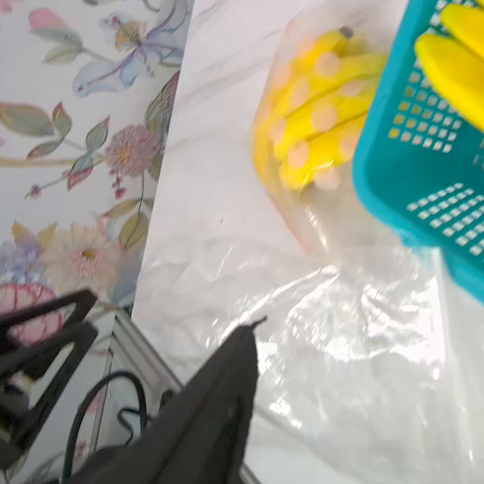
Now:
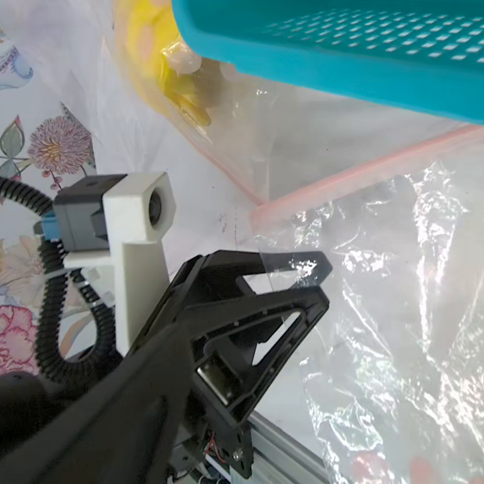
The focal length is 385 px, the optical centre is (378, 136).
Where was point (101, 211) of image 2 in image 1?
moved
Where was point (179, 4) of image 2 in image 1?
[361, 165]
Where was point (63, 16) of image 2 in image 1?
[174, 41]
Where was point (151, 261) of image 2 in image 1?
moved
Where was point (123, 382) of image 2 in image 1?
on the gripper
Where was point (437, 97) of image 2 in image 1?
out of view
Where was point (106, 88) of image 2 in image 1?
[201, 124]
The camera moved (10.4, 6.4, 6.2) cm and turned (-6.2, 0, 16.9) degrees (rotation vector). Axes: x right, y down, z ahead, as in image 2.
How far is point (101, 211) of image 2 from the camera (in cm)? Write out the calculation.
Same point in image 1: it moved, so can't triangulate
Estimated depth: about 18.9 cm
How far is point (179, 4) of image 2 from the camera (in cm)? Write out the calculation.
Same point in image 1: (361, 165)
Lens distortion: small, but non-square pixels can throw off triangulation
Estimated depth: about 22.4 cm
